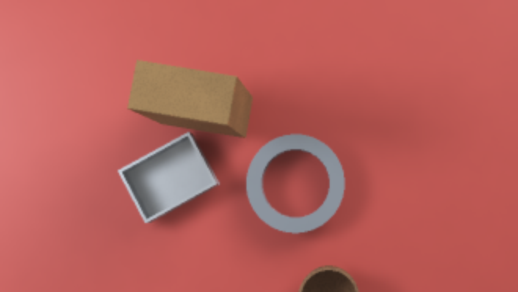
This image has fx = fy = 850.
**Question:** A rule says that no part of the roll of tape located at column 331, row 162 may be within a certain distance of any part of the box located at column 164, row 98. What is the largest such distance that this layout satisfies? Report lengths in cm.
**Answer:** 2.3

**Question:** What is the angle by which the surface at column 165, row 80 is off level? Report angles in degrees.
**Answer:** 0

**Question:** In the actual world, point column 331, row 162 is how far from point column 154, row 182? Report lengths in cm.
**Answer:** 20.3

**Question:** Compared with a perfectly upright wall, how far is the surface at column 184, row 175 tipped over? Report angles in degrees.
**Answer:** 90

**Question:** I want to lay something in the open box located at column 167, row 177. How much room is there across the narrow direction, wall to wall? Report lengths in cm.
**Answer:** 6.0

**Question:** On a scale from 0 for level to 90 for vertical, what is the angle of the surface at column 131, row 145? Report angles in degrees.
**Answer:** 0

